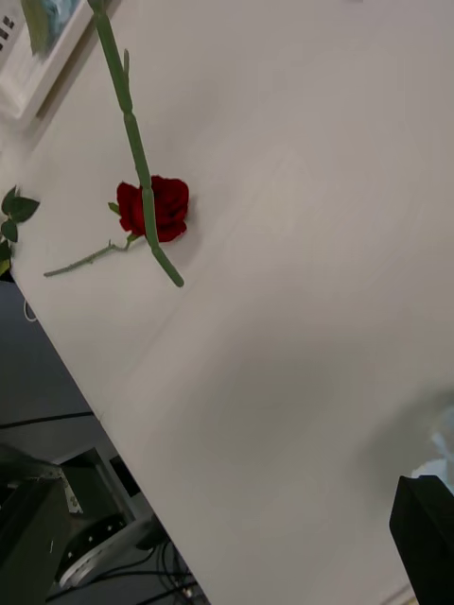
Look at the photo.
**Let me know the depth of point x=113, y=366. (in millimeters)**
Approximately 504 millimeters

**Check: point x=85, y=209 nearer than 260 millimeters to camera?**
No

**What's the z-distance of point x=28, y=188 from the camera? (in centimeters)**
Approximately 68.8 centimeters

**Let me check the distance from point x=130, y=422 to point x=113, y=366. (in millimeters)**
Approximately 80 millimeters

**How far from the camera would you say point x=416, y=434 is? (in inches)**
Approximately 12.1 inches

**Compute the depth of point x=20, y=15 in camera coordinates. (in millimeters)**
Approximately 759 millimeters

